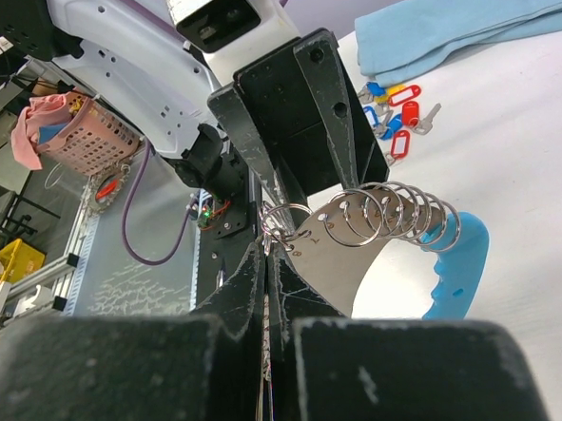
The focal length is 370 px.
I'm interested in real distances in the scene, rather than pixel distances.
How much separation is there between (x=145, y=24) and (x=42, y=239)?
3.386 m

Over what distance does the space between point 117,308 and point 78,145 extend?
18.64 inches

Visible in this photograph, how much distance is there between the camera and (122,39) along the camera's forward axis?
331 millimetres

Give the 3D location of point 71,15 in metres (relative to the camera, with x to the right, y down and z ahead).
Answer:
(-0.186, -0.173, 0.321)

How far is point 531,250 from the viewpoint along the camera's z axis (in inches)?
14.31

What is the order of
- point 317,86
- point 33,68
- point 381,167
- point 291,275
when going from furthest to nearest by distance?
point 33,68 > point 381,167 > point 317,86 > point 291,275

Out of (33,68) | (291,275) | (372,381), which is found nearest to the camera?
(372,381)

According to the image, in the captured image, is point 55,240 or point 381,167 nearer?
point 381,167

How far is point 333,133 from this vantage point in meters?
0.207

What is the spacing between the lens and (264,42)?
209mm

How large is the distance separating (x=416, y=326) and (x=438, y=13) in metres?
0.631

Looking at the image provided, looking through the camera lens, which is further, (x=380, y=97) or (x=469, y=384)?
(x=380, y=97)

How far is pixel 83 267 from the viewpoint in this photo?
822 millimetres

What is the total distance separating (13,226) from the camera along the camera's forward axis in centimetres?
331.7

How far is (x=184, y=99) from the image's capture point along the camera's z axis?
51.8 centimetres

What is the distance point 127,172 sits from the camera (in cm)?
92.9

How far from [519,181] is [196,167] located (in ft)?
1.353

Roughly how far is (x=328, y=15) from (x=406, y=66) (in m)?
0.257

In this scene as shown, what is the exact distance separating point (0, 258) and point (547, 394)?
3426 millimetres

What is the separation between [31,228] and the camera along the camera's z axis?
3.322 meters

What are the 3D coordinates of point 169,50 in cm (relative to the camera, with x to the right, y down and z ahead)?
(-10.2, -14.7, 33.5)

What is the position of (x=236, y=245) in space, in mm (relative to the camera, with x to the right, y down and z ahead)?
(-71, 56, 586)

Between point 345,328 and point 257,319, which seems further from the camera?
point 257,319
